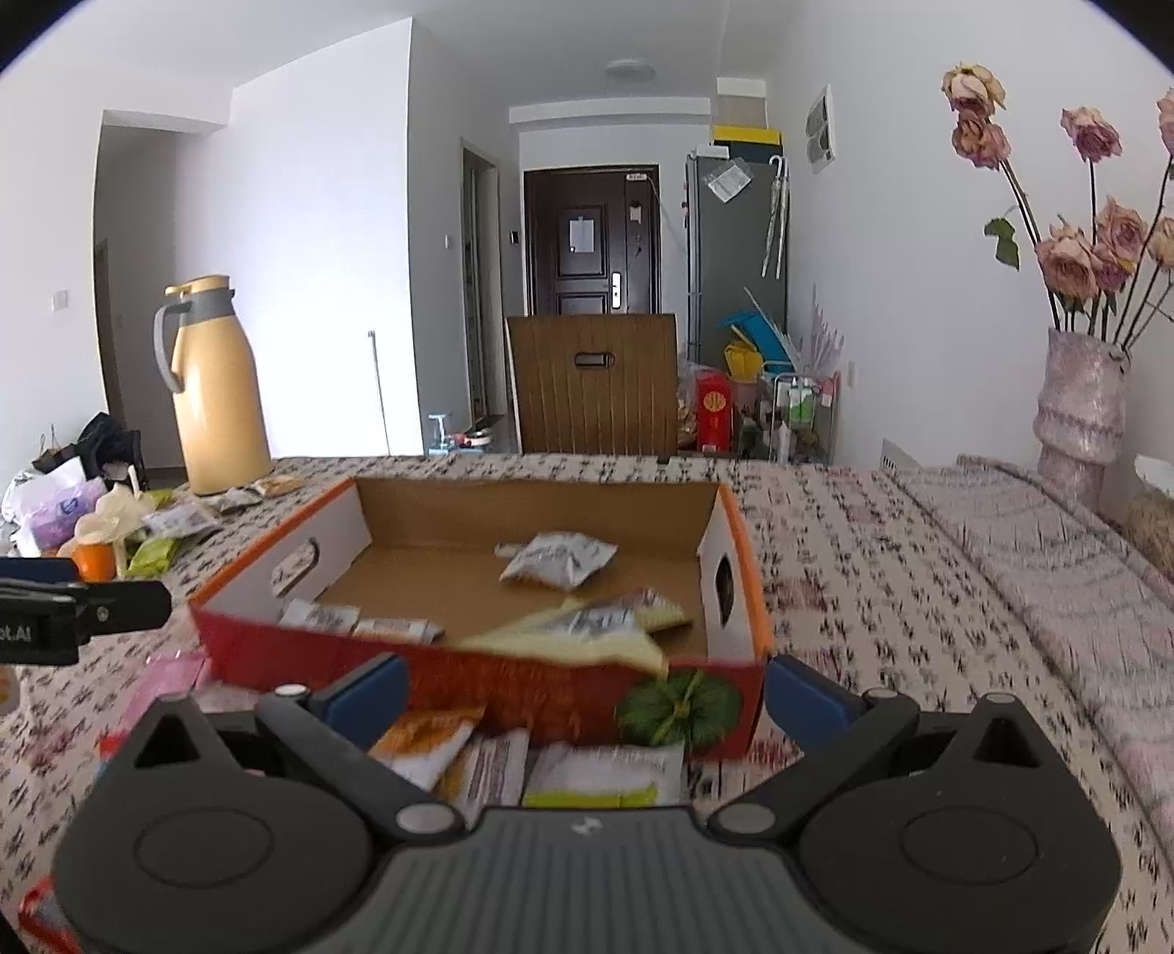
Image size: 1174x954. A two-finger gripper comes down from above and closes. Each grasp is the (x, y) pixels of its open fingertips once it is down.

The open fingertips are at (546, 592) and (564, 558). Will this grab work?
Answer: Yes

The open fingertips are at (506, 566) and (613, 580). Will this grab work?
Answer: Yes

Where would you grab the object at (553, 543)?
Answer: [[501, 568], [602, 589]]

